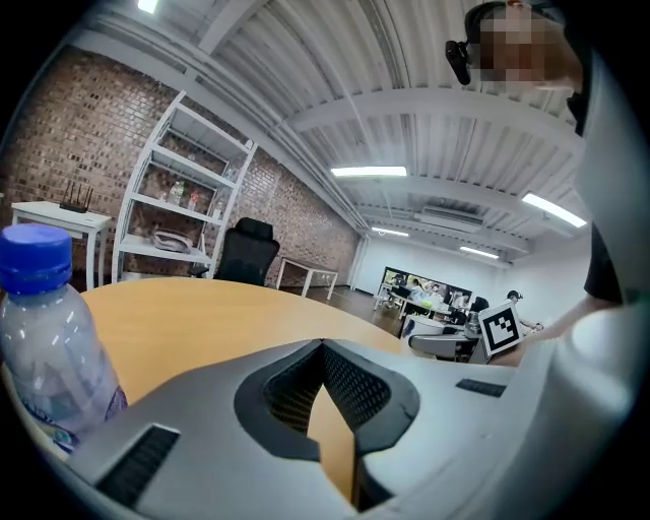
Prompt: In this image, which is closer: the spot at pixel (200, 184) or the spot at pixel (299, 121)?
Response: the spot at pixel (200, 184)

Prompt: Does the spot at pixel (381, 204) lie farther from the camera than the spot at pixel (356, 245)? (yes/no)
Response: no

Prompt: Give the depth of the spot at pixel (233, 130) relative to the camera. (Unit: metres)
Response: ~1.64 m

